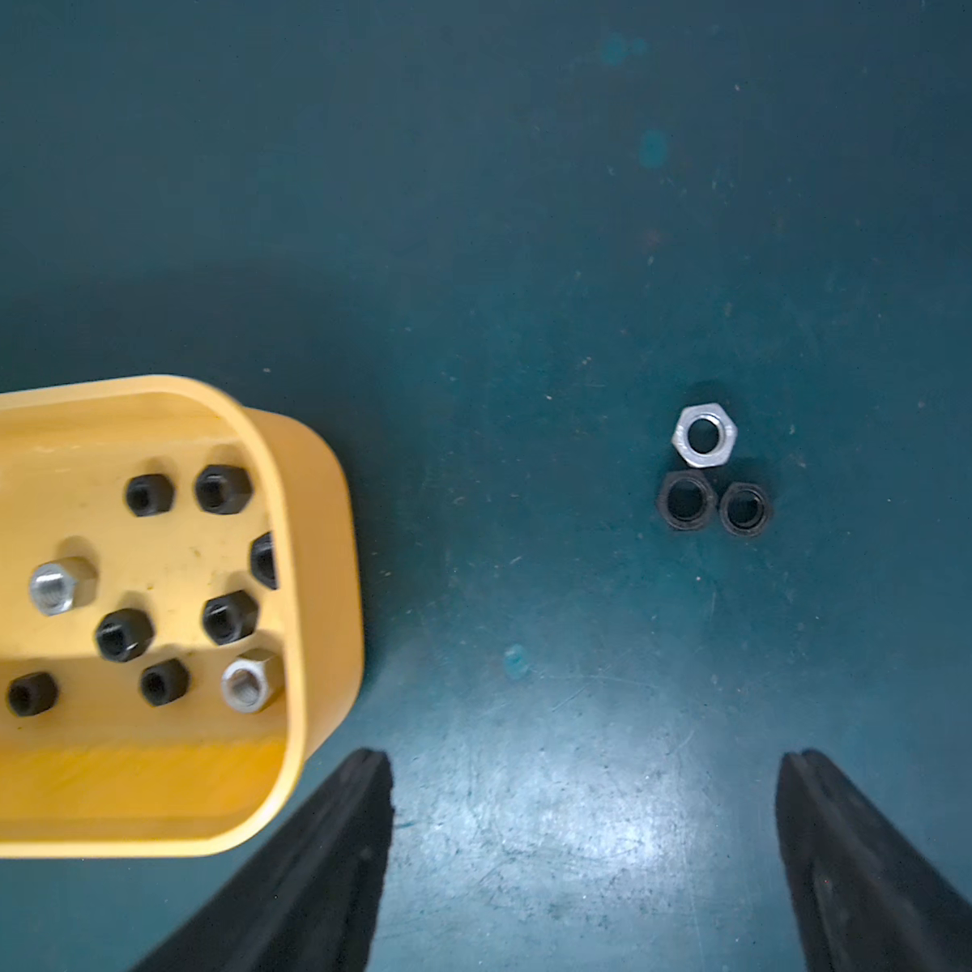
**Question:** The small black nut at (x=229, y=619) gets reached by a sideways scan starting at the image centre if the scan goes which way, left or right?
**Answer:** left

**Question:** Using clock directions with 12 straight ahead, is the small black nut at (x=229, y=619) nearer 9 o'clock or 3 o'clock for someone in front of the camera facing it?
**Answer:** 3 o'clock

